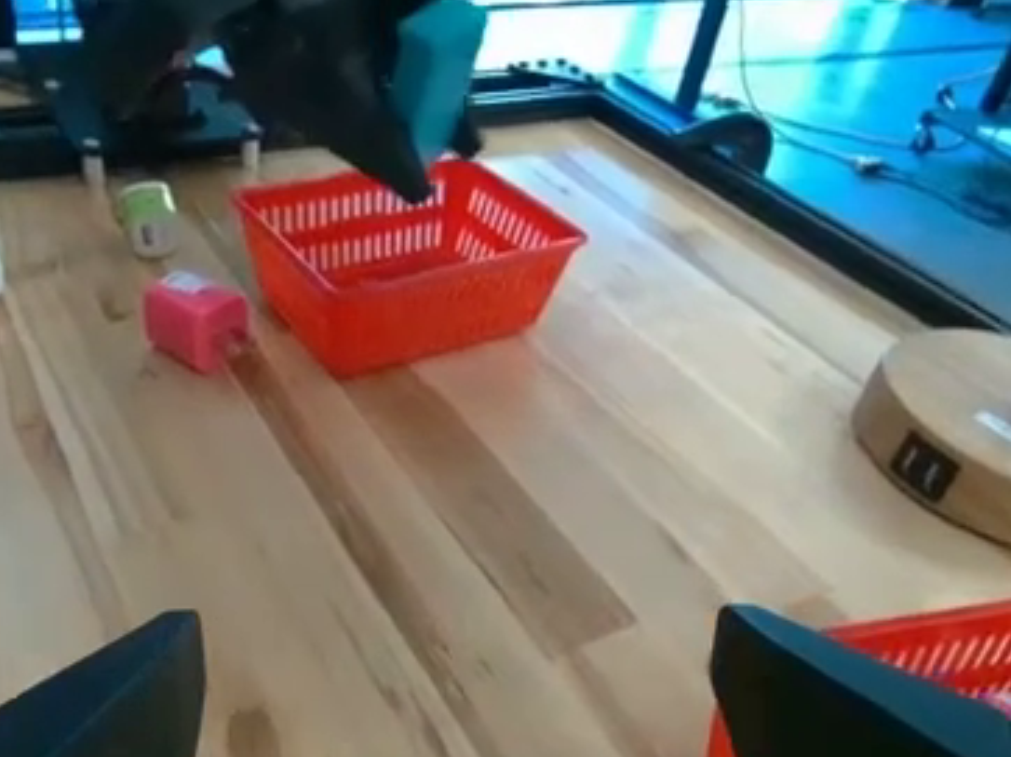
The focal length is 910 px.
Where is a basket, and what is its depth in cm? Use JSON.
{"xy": [403, 280], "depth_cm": 42.2}
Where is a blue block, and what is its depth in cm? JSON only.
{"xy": [445, 29], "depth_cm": 30.7}
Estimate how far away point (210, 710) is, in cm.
30.0
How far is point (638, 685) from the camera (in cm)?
32.5
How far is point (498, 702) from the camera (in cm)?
31.4
